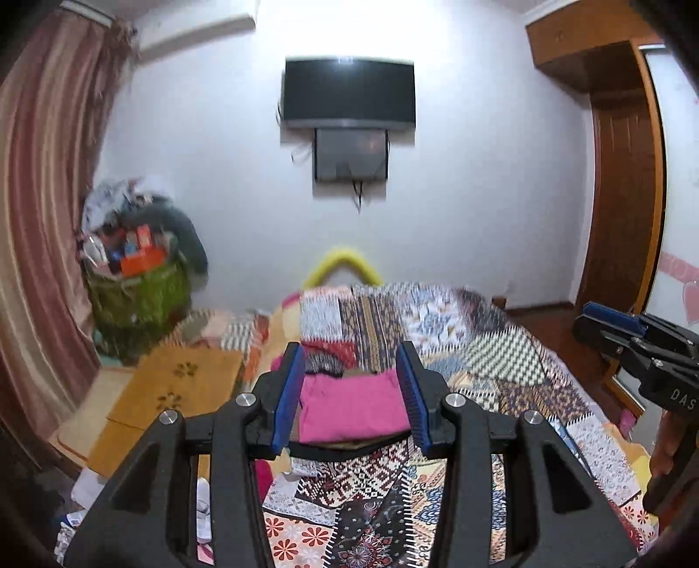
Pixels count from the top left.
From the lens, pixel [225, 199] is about 1.41 meters away.
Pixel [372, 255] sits 1.63 meters from the camera.
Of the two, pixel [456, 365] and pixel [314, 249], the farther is pixel [314, 249].
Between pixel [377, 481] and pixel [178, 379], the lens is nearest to pixel [377, 481].
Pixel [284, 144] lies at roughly 1.35 meters from the camera.
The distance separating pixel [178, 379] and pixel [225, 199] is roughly 1.14 meters.
